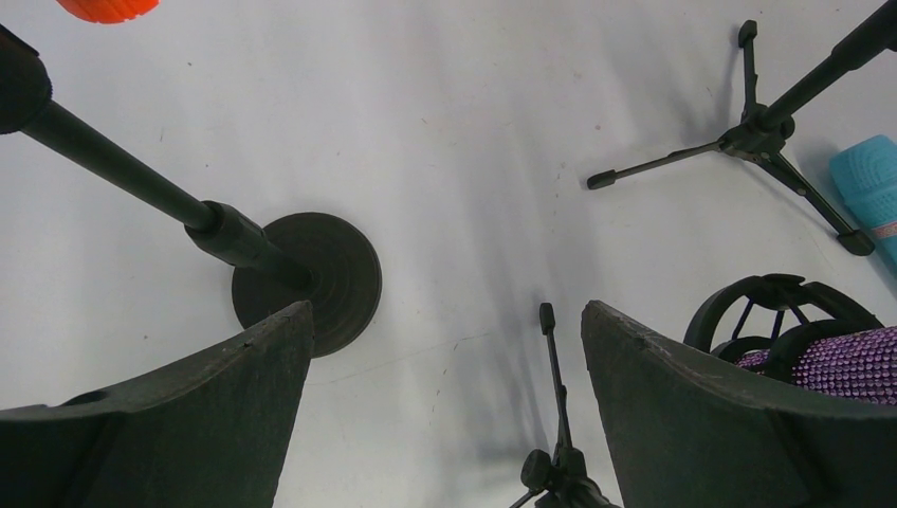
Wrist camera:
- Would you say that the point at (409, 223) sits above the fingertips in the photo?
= yes
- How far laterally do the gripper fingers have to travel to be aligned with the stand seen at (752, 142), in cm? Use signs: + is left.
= -22.5
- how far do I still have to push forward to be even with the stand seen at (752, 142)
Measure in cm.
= 19.7
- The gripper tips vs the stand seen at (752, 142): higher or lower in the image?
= lower
